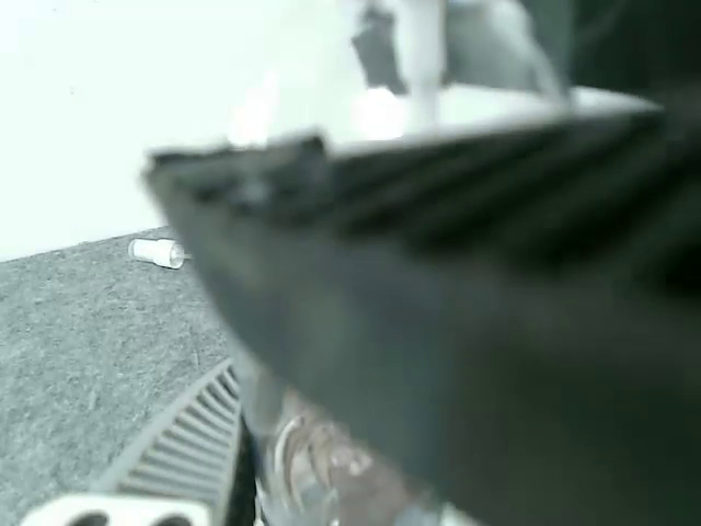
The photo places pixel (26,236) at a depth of 41.5 cm.
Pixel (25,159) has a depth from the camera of 39.8 cm.
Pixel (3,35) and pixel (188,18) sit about 13.0 cm from each other.
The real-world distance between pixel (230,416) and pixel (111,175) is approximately 39.6 cm.
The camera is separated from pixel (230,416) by 9.5 cm.
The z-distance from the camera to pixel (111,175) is 42.8 cm.
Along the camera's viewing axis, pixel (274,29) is 41.8 cm out.
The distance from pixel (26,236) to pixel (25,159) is 6.4 cm.
